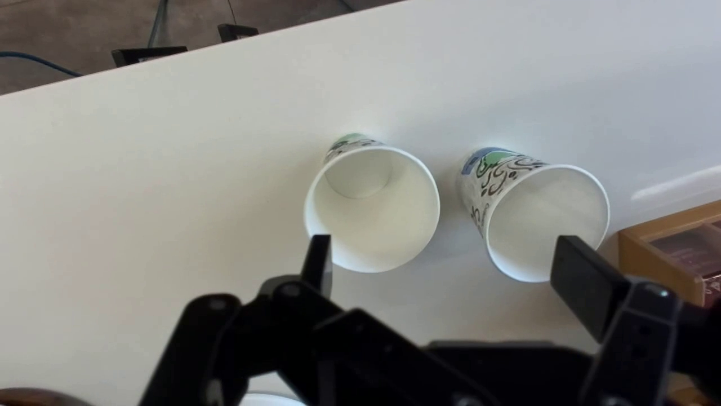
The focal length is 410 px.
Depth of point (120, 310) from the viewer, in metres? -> Depth: 0.402 metres.
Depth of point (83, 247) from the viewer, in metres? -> Depth: 0.374 metres.
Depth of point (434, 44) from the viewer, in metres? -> Depth: 0.336 metres.
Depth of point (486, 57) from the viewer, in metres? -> Depth: 0.343 metres.
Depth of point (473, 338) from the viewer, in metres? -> Depth: 0.457 metres.
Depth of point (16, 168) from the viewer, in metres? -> Depth: 0.342 metres.
